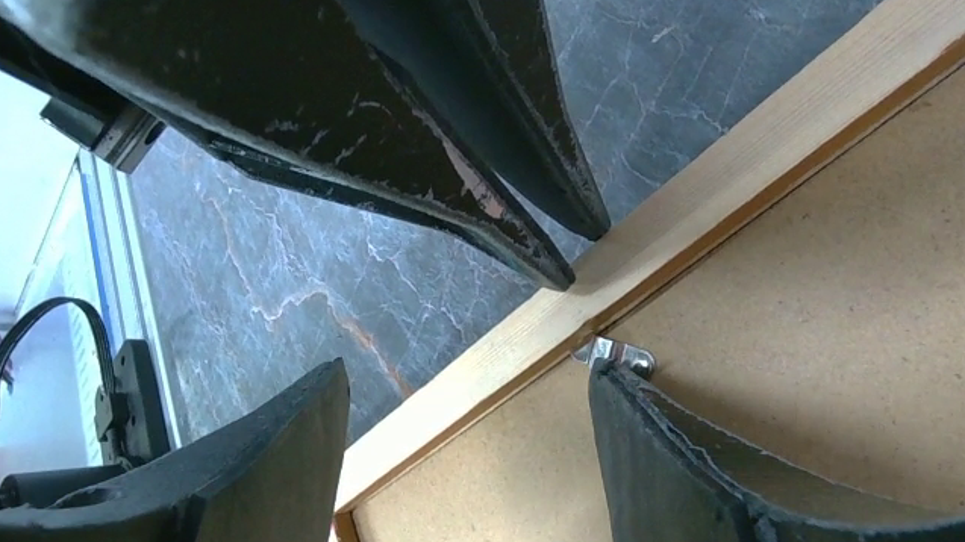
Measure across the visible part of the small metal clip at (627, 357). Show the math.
Actual size ≈ 1.9 cm
Edges: (579, 348), (656, 363)
Size in the image = √((656 − 579)² + (363 − 348)²) = 78 px
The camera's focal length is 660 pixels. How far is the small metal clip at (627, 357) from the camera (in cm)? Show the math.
Depth = focal length × actual size / size in the image = 660 × 1.9 / 78 = 16.1 cm
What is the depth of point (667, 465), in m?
0.092
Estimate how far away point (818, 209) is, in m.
0.124
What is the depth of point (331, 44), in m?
0.072
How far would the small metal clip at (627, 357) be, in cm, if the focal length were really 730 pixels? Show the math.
Depth = focal length × actual size / size in the image = 730 × 1.9 / 78 = 17.8 cm
